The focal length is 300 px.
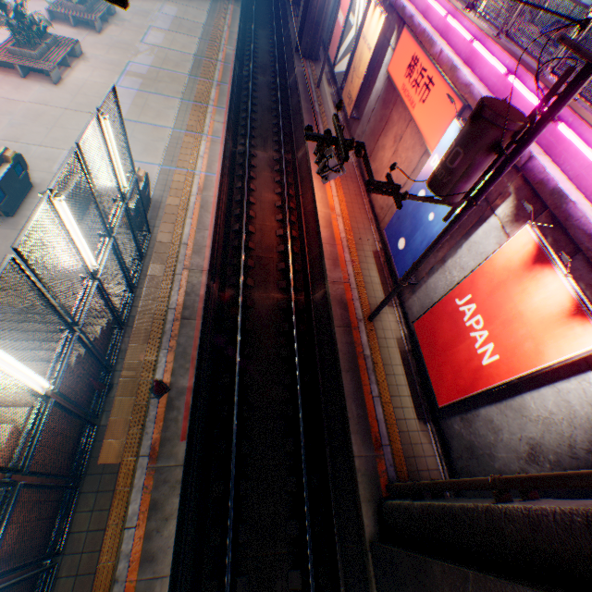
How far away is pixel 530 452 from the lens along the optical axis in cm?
630

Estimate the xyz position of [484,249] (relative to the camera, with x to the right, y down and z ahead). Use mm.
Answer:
(4973, -1234, 7820)

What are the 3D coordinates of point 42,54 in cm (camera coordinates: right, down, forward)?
(-1216, -1158, 1417)

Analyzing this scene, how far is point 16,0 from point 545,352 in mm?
23182

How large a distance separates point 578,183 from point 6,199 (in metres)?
15.5

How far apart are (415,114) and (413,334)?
8.20m

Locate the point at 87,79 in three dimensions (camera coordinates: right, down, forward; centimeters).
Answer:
(-1076, -1119, 1527)

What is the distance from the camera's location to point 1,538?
424 cm

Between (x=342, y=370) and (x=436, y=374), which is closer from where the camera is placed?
(x=436, y=374)

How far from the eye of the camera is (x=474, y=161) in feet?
17.4

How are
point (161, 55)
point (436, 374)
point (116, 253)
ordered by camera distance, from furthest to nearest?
1. point (161, 55)
2. point (436, 374)
3. point (116, 253)

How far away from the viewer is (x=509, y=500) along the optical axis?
15.8 feet

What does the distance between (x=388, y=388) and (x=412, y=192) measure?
6.57 meters

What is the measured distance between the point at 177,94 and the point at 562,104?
17785 millimetres

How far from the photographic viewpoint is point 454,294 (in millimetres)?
7828

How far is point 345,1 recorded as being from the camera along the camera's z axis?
1856 centimetres

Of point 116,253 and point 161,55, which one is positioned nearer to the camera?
point 116,253

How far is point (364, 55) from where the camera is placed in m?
14.9

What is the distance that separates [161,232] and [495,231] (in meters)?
10.6

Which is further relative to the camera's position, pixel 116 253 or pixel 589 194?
pixel 116 253

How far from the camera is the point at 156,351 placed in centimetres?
855

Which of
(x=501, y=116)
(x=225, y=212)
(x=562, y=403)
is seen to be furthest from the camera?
(x=225, y=212)

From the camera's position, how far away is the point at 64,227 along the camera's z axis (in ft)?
17.3
